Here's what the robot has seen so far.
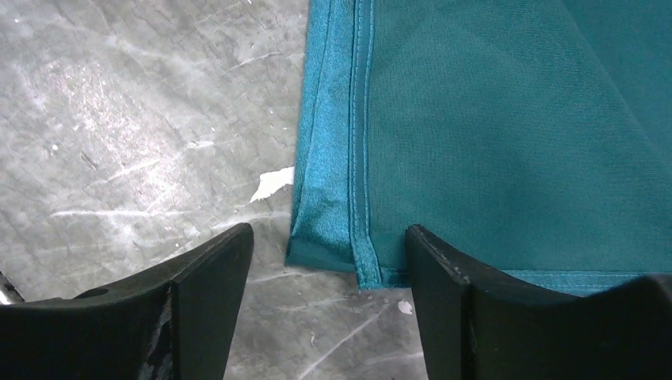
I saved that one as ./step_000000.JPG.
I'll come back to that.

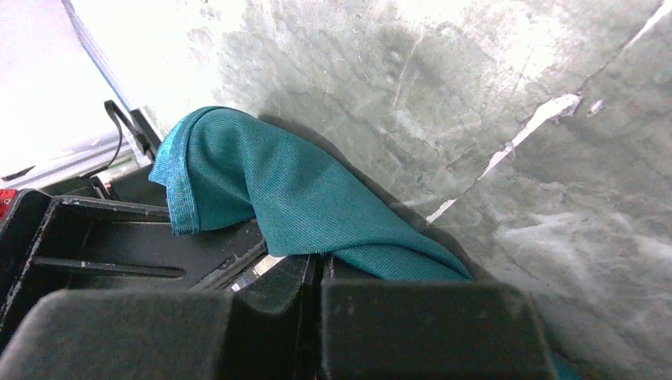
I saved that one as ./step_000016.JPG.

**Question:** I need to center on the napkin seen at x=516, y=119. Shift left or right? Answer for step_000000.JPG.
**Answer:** Should be right.

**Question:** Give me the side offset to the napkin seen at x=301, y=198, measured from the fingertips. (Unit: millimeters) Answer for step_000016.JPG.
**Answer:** Roughly 8 millimetres to the left for the napkin seen at x=301, y=198.

